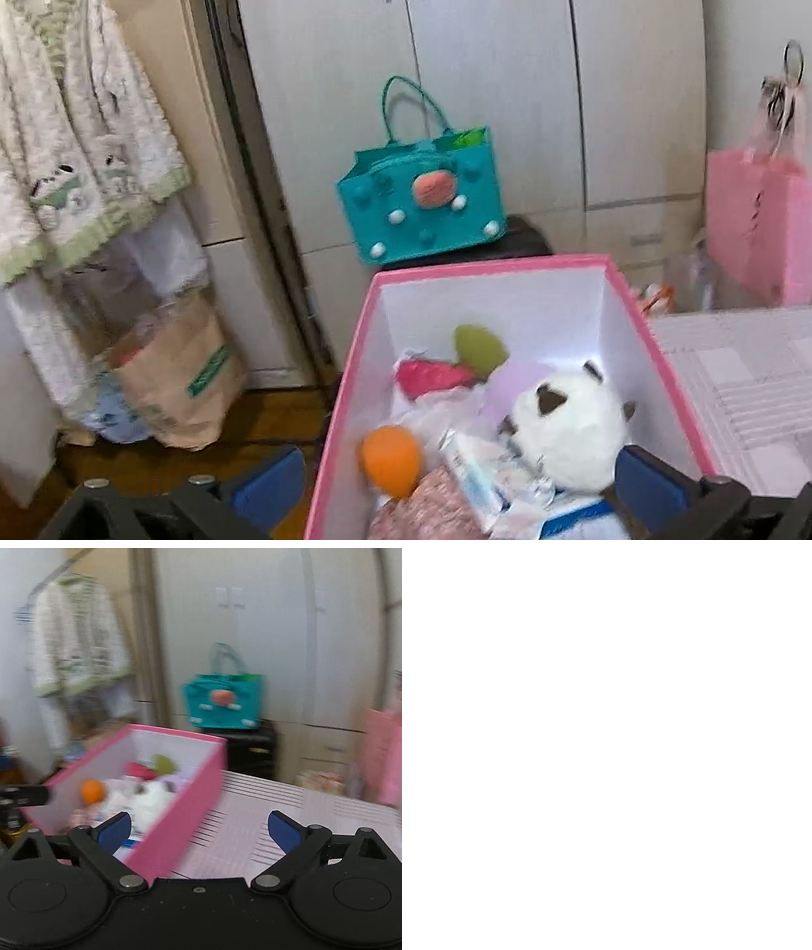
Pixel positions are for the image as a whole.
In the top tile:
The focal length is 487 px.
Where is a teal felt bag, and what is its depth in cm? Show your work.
Position in the image: (423, 202)
Edges: (341, 180), (492, 148)
Size in the image = sqrt((492 - 341)^2 + (180 - 148)^2) = 154 px
True size ≈ 28.5 cm
Depth = focal length * true size / size in the image = 487 * 28.5 / 154 = 90.1 cm
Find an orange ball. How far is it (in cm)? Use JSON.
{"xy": [392, 460], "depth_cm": 31.0}
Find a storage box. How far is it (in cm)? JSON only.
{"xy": [345, 391], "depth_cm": 30.1}
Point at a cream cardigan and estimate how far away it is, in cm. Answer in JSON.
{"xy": [59, 150], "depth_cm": 65.1}
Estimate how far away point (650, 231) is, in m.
1.196
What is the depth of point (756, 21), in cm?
71.5
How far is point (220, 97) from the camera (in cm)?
101.6
